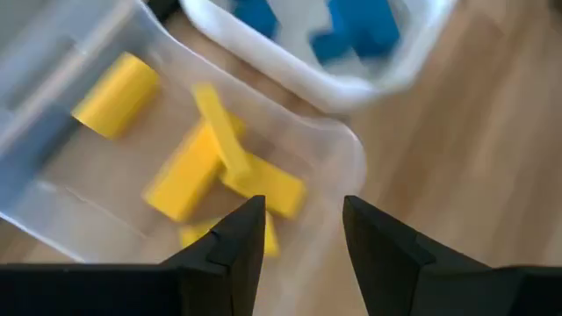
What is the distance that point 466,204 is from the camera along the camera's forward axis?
0.258 metres

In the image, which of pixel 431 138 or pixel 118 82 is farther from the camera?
pixel 431 138

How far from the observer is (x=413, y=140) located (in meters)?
0.262

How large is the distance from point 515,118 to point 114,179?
1.229 ft

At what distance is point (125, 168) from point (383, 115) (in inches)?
8.86

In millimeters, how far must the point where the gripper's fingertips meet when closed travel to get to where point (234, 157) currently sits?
98

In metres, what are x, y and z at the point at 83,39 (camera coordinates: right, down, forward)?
(-0.132, -0.080, 0.187)

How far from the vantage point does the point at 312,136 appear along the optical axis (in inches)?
9.79

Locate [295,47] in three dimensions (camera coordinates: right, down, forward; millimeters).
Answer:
(11, -103, 259)

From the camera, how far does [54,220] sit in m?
0.207

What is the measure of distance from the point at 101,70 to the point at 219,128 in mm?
97

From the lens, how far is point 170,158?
22.7 centimetres

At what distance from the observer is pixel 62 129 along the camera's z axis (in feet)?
0.687

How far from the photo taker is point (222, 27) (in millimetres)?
218

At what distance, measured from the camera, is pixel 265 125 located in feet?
0.801

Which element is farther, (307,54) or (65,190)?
(307,54)

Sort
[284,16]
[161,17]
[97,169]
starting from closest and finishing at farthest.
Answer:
[97,169]
[161,17]
[284,16]

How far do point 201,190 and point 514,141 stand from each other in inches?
11.78

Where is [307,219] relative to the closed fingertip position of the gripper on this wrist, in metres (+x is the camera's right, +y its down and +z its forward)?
(0.010, 0.029, 0.125)

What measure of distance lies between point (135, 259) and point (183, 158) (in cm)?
8.4

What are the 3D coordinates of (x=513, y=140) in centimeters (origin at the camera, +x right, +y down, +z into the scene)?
(22.8, -2.0, 27.8)

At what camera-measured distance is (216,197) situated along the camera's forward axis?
0.739ft

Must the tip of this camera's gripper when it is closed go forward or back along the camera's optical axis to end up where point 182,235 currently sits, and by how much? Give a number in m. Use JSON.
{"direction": "forward", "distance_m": 0.086}

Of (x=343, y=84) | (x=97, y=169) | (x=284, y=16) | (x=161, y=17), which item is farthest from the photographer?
(x=284, y=16)

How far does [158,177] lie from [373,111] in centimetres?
19.4

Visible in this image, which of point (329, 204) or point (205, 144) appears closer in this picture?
point (205, 144)

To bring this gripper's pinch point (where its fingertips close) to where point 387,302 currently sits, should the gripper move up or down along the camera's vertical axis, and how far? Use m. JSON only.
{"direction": "down", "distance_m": 0.017}
